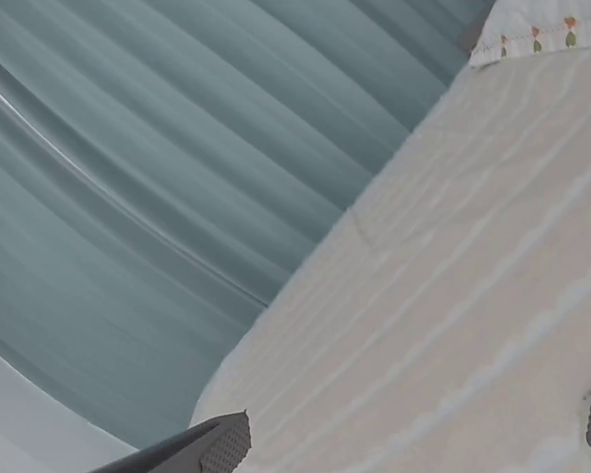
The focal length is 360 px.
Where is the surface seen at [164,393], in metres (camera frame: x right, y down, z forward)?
(-0.753, 0.840, 1.928)

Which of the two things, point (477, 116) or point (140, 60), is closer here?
point (477, 116)

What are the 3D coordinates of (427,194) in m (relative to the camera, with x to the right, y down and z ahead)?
(0.196, -0.065, 0.517)

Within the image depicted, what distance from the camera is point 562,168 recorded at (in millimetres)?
246

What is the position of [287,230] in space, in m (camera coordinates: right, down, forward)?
(-0.031, -0.022, 1.442)

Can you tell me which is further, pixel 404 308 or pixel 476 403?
pixel 404 308

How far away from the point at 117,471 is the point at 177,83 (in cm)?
142.8

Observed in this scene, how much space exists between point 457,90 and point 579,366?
76.1cm

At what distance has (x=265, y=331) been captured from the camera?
3.260 ft

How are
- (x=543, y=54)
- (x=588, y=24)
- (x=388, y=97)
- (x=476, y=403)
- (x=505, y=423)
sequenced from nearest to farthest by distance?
(x=505, y=423), (x=476, y=403), (x=588, y=24), (x=543, y=54), (x=388, y=97)

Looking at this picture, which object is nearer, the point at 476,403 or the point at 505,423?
the point at 505,423

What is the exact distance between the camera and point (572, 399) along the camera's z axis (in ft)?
0.445

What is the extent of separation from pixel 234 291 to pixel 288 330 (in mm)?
834

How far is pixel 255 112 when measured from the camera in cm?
128.6

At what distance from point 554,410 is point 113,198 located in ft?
5.392

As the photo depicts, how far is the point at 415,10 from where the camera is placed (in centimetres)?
107.6

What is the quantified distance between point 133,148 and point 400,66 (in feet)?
3.478

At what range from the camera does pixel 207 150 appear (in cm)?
137.1

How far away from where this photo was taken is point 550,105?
31.6 cm

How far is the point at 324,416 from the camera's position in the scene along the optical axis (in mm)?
389

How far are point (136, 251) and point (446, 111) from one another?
1.374 meters

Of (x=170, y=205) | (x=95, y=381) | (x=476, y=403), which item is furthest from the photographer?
(x=95, y=381)

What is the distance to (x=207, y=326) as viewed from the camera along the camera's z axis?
1675 mm
